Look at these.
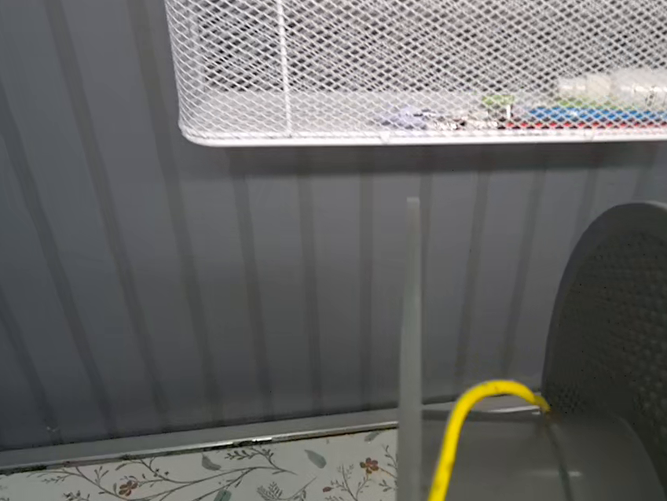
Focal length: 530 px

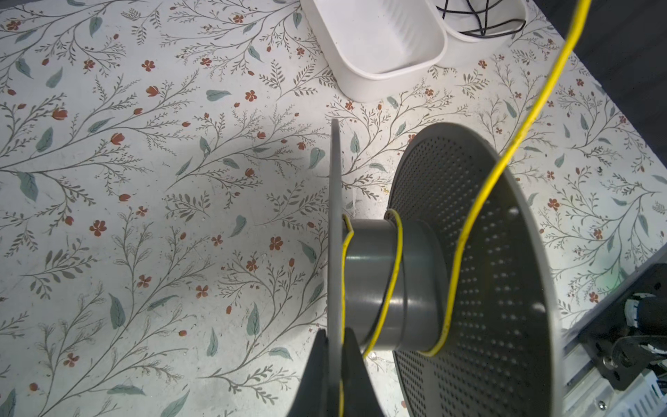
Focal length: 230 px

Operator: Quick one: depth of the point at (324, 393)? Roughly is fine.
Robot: 6cm
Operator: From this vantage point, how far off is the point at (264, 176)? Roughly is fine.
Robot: 31cm
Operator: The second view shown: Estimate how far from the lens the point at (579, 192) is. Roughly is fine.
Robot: 37cm
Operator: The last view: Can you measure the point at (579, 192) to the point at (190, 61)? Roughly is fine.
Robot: 62cm
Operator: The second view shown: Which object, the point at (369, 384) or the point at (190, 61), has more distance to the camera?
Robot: the point at (190, 61)
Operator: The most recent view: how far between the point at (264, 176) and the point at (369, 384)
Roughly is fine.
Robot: 27cm
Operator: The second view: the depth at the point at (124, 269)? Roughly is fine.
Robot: 26cm
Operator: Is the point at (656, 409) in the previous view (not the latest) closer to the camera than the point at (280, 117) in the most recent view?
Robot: yes
